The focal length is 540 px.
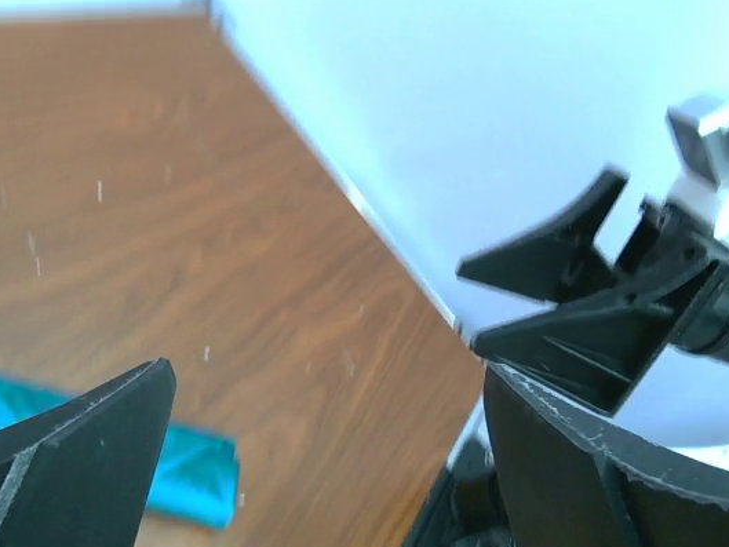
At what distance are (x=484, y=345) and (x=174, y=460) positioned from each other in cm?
28.0

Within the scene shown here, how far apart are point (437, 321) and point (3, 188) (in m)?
0.564

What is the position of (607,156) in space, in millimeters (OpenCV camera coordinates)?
(303, -146, 676)

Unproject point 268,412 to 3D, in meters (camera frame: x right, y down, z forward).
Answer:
(-0.097, 0.140, 0.536)

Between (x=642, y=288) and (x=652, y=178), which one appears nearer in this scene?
(x=642, y=288)

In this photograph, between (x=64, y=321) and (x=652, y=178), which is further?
(x=652, y=178)

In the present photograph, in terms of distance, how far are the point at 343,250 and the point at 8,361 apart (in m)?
0.428

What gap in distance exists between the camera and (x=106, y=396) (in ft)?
0.362

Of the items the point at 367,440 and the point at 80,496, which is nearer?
the point at 80,496

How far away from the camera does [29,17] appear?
0.583 metres

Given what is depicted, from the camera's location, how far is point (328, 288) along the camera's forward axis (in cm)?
68.5

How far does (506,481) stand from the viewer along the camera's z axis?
125mm

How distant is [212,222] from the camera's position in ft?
2.003

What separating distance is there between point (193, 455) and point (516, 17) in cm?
60.7

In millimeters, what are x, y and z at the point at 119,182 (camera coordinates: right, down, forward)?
(-255, -94, 554)

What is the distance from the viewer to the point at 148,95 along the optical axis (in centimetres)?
64.1

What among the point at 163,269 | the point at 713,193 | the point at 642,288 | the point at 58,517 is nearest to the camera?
the point at 58,517

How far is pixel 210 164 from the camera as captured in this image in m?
0.653

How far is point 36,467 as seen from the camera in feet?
0.268

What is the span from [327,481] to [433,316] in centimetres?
33.3

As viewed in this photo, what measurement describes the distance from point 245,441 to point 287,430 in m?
0.050

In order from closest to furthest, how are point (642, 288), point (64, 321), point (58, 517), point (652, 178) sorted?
point (58, 517), point (642, 288), point (64, 321), point (652, 178)

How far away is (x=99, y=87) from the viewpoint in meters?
0.600
